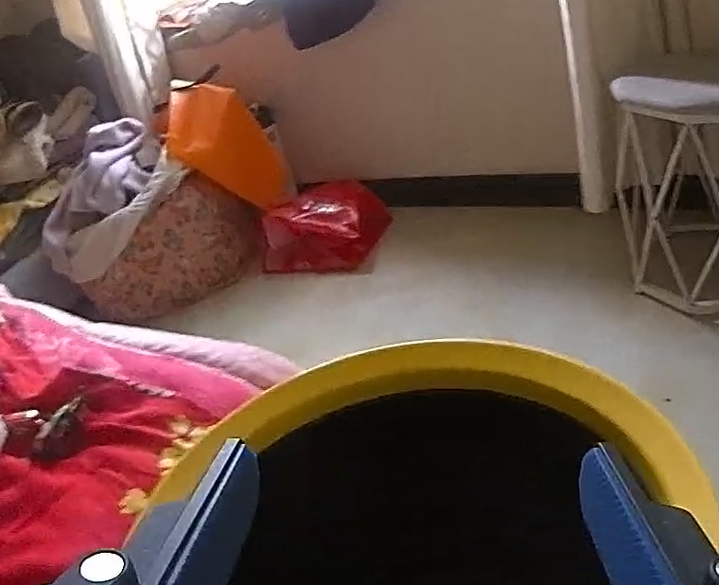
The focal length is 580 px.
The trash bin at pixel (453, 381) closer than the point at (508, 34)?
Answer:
yes
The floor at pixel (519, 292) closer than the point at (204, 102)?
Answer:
yes
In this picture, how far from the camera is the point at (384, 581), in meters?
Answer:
0.372 meters
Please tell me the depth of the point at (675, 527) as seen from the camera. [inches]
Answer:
3.1 inches
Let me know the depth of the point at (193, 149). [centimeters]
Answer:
150.9 centimeters
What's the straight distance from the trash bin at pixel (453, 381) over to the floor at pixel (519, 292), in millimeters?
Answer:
966 millimeters
